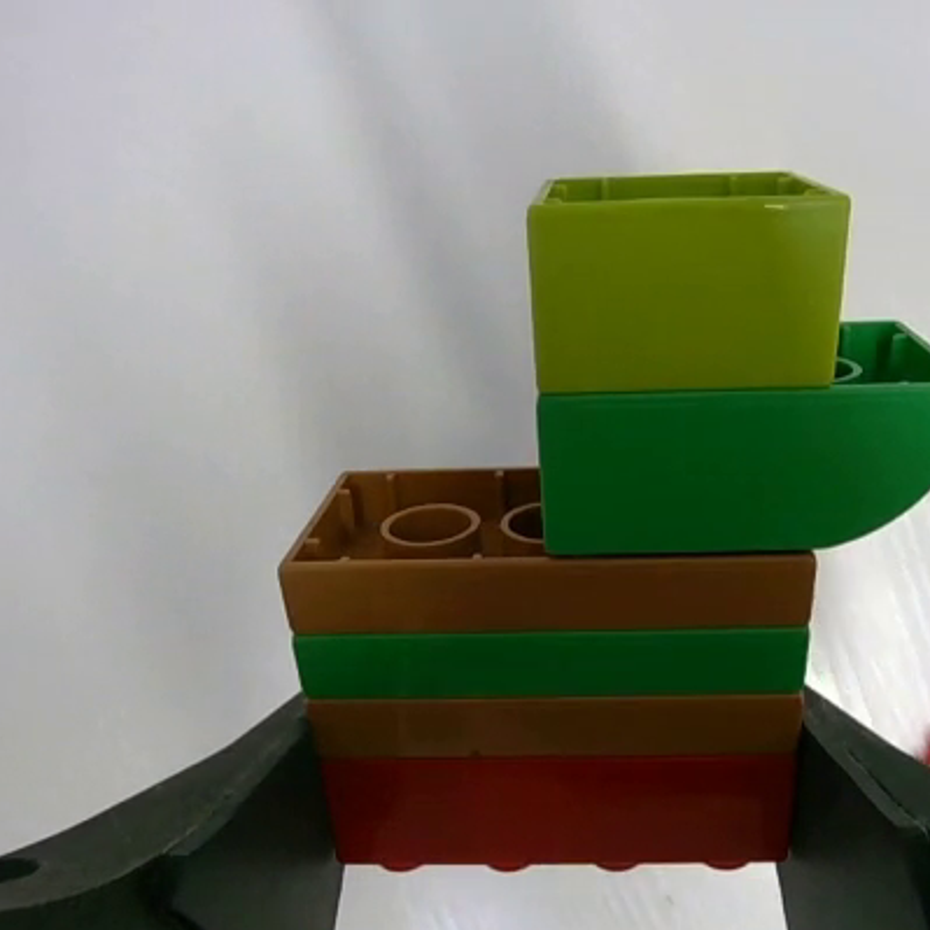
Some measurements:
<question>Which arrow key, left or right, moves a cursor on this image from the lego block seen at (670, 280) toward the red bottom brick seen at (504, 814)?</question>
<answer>Left</answer>
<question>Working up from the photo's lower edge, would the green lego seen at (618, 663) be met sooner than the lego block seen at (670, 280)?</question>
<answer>Yes</answer>
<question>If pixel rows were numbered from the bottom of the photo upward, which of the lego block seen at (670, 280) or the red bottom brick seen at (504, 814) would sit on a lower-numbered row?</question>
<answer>The red bottom brick</answer>
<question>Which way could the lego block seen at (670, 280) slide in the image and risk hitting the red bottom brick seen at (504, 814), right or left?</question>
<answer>Left</answer>
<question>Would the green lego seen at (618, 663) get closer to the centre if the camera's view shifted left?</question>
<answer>No</answer>
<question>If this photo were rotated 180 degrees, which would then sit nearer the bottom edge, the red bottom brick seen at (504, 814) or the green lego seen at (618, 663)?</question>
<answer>The green lego</answer>
